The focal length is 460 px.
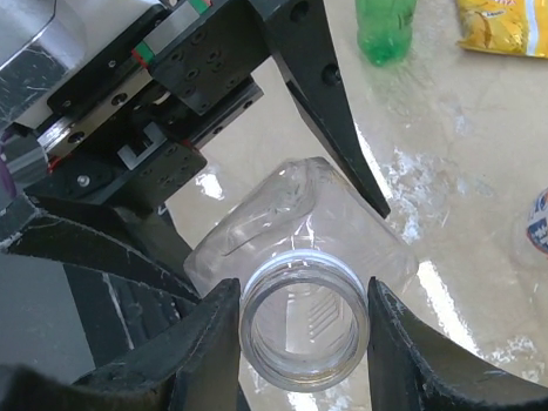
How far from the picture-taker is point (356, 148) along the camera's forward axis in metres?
0.20

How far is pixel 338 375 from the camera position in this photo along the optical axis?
0.416ft

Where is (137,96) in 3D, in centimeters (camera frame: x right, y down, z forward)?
(-5.2, -4.2, 18.5)

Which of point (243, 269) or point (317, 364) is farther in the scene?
point (243, 269)

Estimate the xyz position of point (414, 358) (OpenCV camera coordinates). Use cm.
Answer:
(2.6, 2.8, 8.1)

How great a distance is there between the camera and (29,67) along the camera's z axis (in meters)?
0.11

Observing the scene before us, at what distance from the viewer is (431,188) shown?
49.7 centimetres

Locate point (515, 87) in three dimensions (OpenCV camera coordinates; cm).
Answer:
(27.0, -13.2, 50.3)

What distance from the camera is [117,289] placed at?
545mm

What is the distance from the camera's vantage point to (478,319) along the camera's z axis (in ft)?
1.49

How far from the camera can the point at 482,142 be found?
49.7 cm

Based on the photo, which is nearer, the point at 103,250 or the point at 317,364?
the point at 317,364

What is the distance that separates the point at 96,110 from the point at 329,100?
0.280ft

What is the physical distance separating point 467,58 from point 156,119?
44.0 centimetres

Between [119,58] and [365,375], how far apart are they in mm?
408

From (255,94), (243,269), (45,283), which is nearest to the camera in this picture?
(243,269)

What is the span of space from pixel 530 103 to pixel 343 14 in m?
0.25

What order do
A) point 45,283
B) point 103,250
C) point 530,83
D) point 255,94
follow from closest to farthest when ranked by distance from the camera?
1. point 103,250
2. point 255,94
3. point 530,83
4. point 45,283

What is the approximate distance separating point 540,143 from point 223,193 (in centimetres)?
35.8

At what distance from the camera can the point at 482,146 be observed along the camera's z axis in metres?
0.50

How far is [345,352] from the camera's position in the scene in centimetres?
12.5

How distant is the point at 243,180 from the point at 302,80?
1.246 feet

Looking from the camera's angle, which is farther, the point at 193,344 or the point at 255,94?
the point at 255,94
